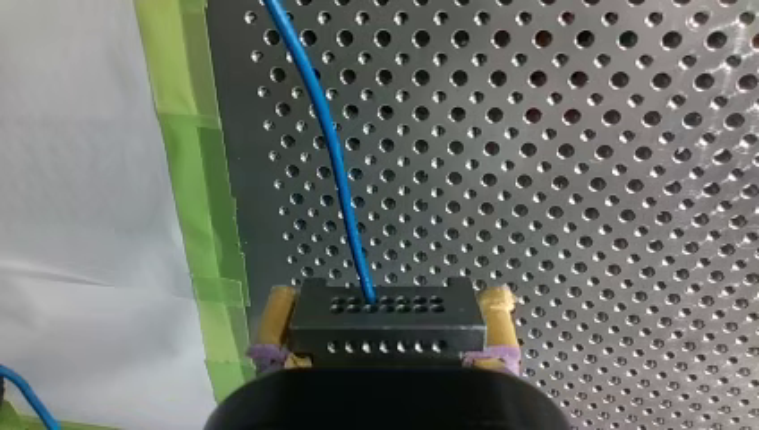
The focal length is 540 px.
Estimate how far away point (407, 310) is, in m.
0.118
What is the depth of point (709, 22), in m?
0.252
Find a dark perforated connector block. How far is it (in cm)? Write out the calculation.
Position in the image: (423, 326)
Edge pixels: (290, 323), (482, 321)
Size in the image = √((482 - 290)² + (323 - 321)²) = 192 px
True size ≈ 4.0 cm
Depth = focal length · true size / size in the image = 540 · 4.0 / 192 = 11.2 cm
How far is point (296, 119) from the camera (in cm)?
31.2
